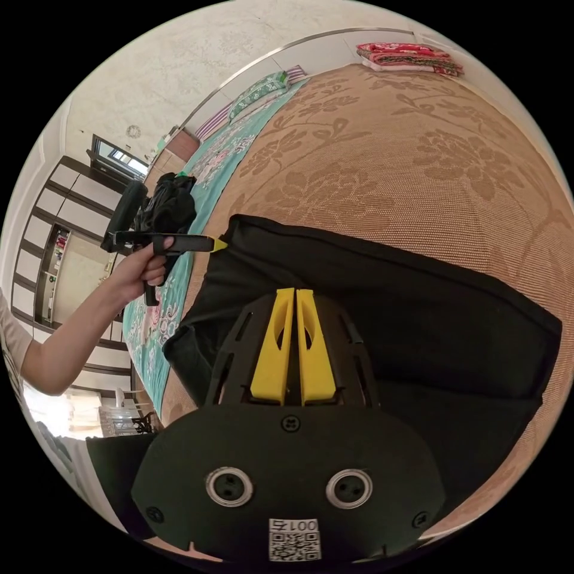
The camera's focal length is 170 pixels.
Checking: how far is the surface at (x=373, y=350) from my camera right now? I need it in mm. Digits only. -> 120
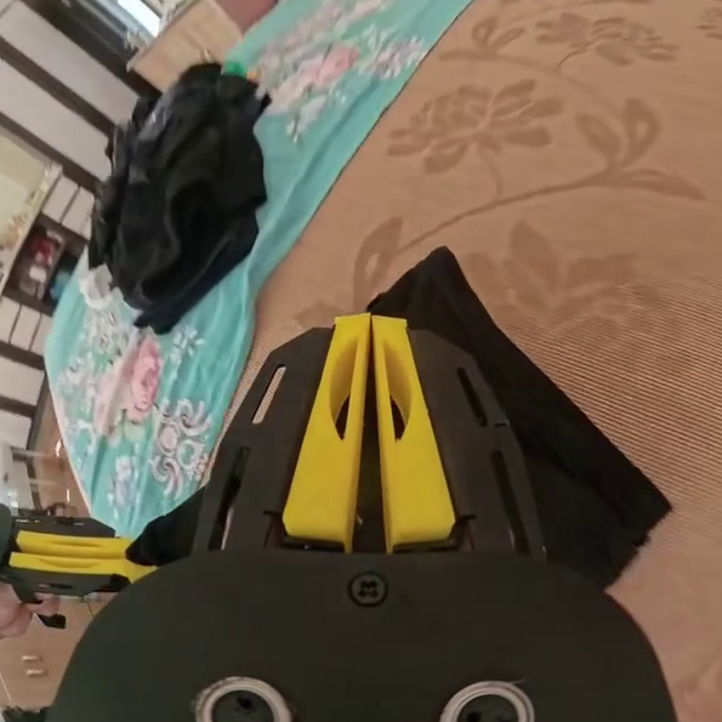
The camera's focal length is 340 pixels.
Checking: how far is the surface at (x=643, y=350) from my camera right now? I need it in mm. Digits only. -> 175
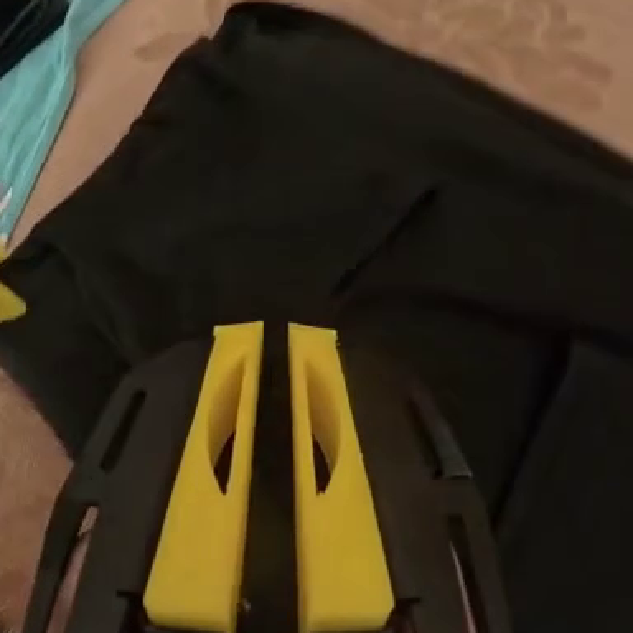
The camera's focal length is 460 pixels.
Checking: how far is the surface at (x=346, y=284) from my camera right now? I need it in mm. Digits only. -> 215
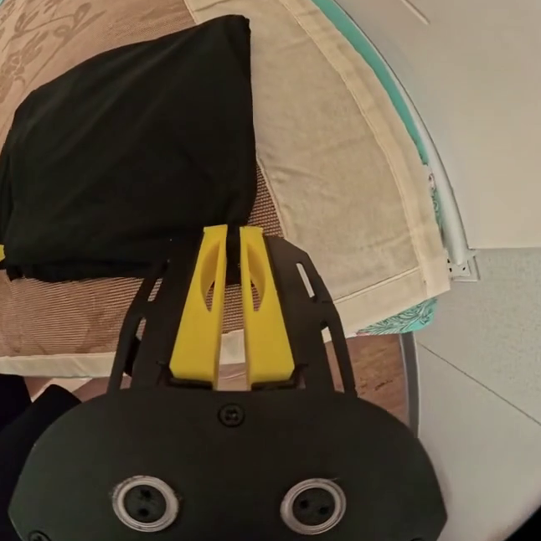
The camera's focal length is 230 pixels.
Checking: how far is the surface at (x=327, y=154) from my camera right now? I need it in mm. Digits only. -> 169
